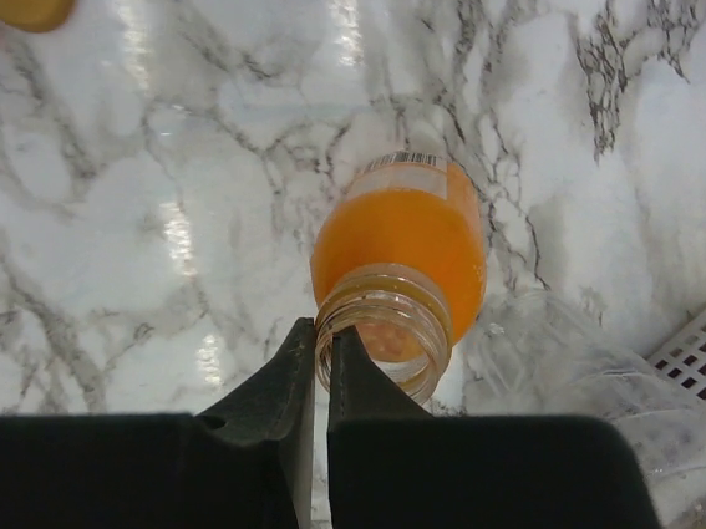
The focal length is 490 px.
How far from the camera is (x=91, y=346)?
26.8cm

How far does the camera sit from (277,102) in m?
0.24

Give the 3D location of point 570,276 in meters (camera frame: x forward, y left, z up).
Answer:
(0.279, -0.124, -0.007)

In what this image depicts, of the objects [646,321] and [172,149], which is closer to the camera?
[172,149]

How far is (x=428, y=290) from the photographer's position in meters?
0.14

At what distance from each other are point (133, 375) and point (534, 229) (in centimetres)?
23.9

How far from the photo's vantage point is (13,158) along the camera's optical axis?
0.23m

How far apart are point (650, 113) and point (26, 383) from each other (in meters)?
0.37

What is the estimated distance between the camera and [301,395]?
0.293 ft

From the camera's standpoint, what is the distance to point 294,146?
0.24m

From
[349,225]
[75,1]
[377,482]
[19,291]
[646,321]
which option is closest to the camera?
[377,482]

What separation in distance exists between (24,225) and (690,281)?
1.212 ft

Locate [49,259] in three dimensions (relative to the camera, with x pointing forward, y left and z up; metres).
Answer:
(0.251, 0.159, 0.003)

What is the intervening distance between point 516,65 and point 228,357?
217 mm

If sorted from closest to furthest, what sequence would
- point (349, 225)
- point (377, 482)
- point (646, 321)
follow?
point (377, 482), point (349, 225), point (646, 321)

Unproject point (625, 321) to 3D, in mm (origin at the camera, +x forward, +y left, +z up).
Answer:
(292, -163, -34)

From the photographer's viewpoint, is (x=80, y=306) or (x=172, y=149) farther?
(x=80, y=306)

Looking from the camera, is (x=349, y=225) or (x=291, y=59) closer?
(x=349, y=225)

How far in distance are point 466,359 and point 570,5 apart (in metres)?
0.19

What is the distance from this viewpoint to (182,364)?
27.6 centimetres

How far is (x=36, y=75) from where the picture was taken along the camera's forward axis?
224 millimetres

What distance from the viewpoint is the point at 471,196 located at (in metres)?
0.21

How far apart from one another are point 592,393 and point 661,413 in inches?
0.92
